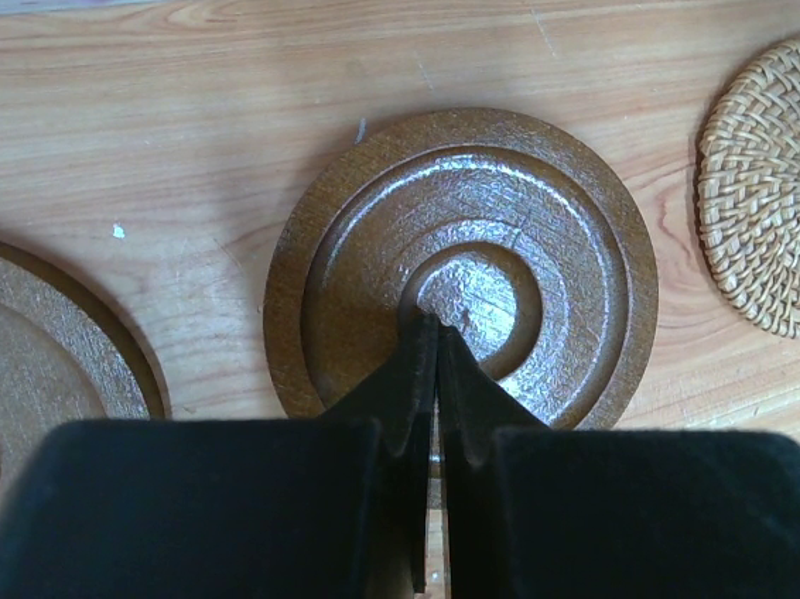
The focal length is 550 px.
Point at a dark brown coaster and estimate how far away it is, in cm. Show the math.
Pixel: (544, 216)
Endpoints: (274, 257), (656, 274)
Apparent span = √((656 - 274)² + (274 - 257)²) = 382 px
Physical span ≈ 10.5 cm
Distance from the camera = focal length × physical span / apparent span = 550 × 10.5 / 382 = 15.1 cm
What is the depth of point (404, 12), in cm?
14.1
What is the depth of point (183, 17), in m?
0.129
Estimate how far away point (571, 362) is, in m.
0.156
